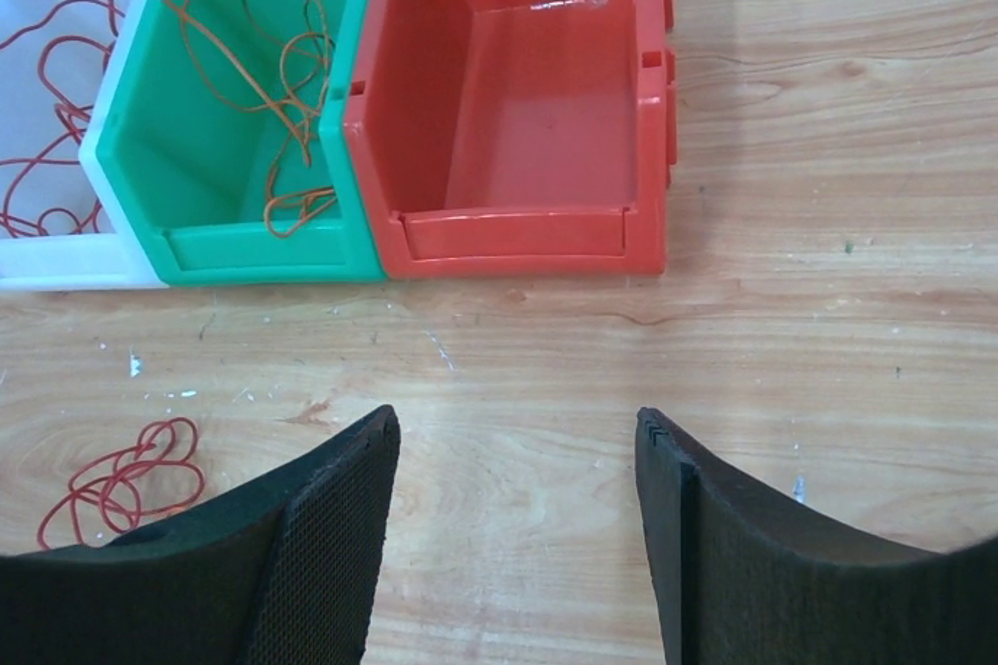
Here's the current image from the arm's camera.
Query: Measure the gap from the fingertips to the red bin at (514, 239). Use centimetres. Round it.
Result: 12
